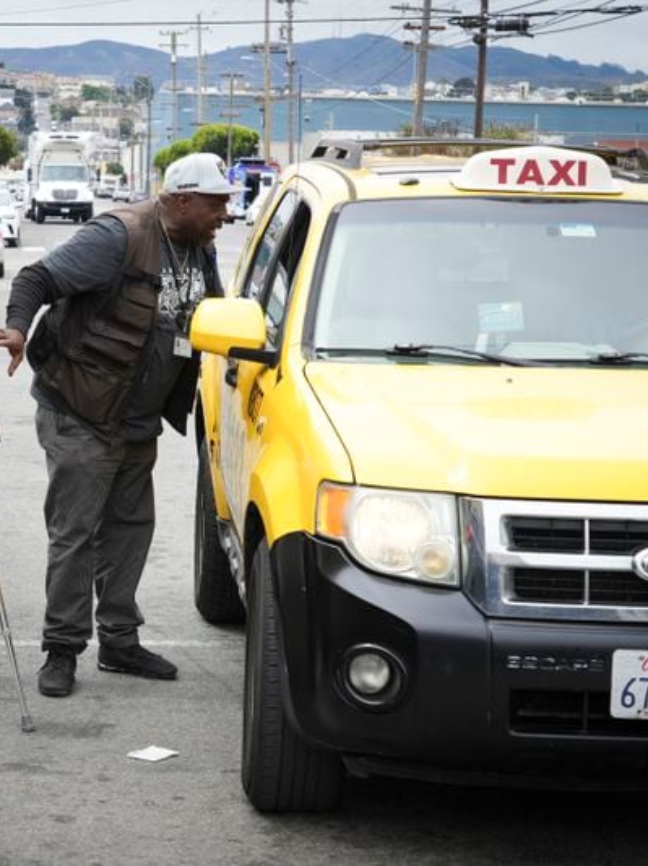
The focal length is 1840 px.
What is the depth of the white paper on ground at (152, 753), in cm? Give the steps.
Edge pixels: (127, 753), (179, 753)
Real size ≈ 17.0 cm
Apparent size = 179 - 127 = 52 px
Depth = focal length · real size / apparent size = 1840 · 17.0 / 52 = 601.5 cm
